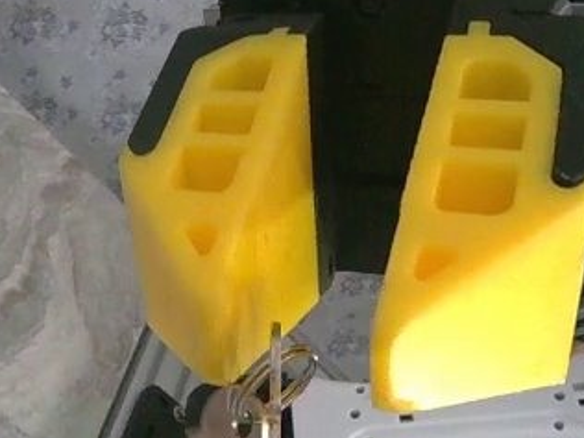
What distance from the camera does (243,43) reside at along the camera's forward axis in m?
0.136

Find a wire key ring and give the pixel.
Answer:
(285, 374)

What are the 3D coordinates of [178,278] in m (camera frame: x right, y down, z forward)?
(-0.016, 0.008, 0.101)

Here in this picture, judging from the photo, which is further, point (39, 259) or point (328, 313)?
point (328, 313)

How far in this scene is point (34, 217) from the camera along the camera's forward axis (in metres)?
0.571

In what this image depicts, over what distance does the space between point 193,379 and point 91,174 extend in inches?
8.22

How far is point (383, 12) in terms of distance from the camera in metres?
0.147

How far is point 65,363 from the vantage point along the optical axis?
1.702ft

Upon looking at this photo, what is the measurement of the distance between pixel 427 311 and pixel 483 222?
0.016m

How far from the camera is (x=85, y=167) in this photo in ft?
2.160

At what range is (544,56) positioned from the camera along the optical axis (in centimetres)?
12.0

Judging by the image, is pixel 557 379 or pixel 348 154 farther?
pixel 348 154

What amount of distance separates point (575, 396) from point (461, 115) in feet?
1.172

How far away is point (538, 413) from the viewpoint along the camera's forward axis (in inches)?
16.35

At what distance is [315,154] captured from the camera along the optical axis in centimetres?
14.4

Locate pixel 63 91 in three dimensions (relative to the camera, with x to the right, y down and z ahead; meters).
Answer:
(-0.219, -0.122, 0.688)

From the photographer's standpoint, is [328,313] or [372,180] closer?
[372,180]

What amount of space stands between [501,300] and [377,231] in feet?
0.243
